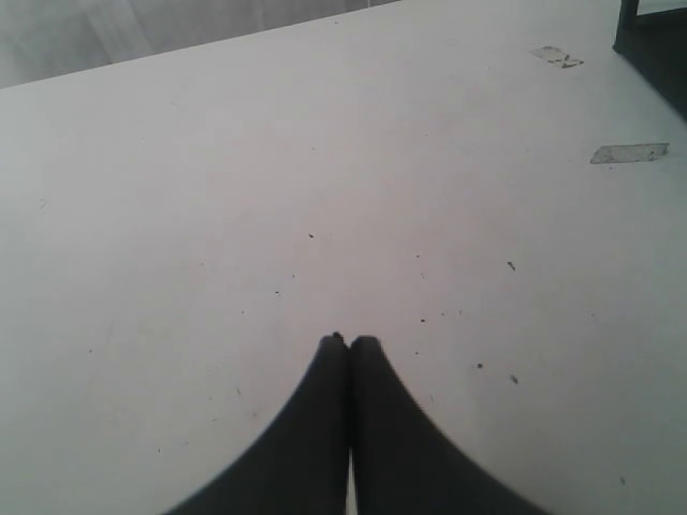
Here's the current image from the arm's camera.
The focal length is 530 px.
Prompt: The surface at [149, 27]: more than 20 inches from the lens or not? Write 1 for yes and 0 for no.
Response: 1

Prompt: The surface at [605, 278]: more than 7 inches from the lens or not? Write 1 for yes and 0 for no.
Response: 1

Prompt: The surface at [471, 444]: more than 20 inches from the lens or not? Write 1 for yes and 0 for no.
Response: 0

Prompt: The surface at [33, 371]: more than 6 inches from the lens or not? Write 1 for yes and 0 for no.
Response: 1

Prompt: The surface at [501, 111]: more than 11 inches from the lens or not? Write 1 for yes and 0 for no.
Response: 1

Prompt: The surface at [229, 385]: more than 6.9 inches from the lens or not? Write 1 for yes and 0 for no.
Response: 1

